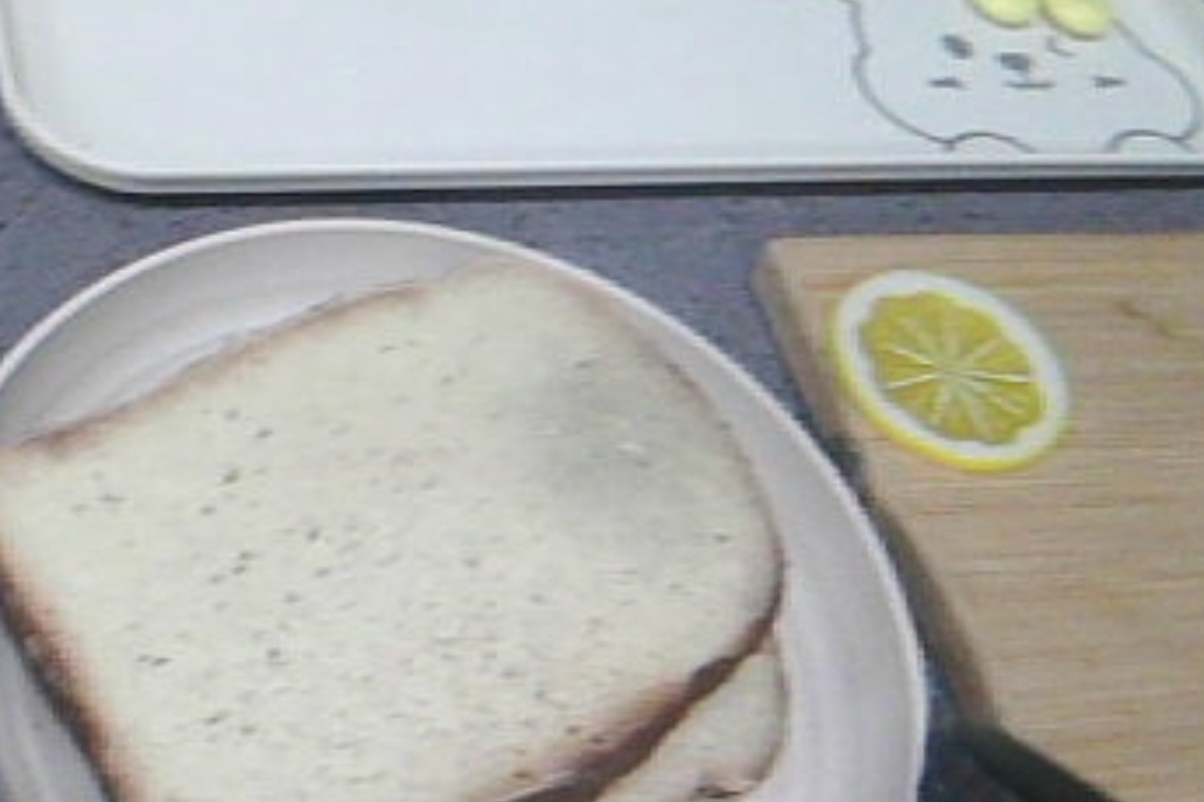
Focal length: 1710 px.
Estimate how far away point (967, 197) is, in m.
0.485
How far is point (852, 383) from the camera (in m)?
0.405
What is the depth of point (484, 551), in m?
0.315
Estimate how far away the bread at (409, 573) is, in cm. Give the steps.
Real span ≈ 13.7 cm
Edges: (88, 753), (708, 406)
Span in the image = √((708 − 88)² + (753 − 406)²) = 710 px
Depth = focal length × real span / span in the image = 1710 × 13.7 / 710 = 33.0 cm
